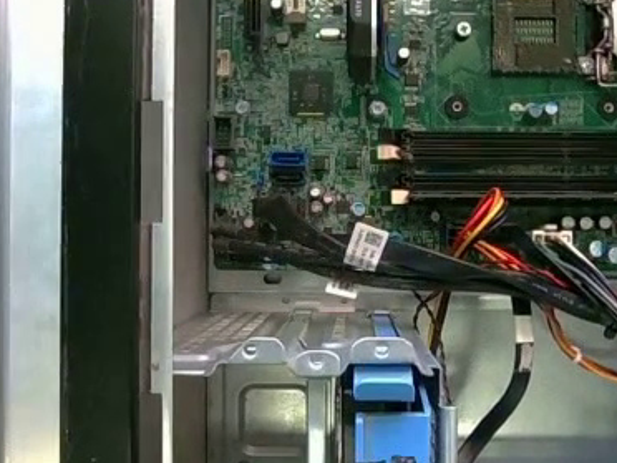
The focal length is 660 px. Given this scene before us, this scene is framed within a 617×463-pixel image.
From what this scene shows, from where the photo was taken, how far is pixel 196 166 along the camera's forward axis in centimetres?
30.8

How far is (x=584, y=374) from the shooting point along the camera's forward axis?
0.33 m

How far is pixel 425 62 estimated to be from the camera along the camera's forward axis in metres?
0.32

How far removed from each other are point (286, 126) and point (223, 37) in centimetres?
5.5

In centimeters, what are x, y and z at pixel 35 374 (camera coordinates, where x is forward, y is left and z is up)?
(34.7, 14.0, -7.4)

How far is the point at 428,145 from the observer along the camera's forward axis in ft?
1.02

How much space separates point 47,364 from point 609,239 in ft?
0.95

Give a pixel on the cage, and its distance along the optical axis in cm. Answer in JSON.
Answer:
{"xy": [254, 442], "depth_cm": 33.7}

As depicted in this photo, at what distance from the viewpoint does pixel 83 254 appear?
168 millimetres

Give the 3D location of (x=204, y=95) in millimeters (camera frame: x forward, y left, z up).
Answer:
(321, 50, 66)

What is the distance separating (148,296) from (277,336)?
2.22 inches

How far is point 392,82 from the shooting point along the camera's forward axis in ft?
1.05

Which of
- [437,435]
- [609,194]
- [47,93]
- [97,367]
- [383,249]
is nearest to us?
[97,367]

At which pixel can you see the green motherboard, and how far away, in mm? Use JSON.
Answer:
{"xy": [483, 37], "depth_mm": 319}

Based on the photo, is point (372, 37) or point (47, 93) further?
point (47, 93)

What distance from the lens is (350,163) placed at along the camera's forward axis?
32.0cm

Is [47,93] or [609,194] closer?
[609,194]

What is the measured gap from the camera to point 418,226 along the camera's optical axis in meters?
0.32

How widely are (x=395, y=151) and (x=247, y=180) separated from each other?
0.07 metres
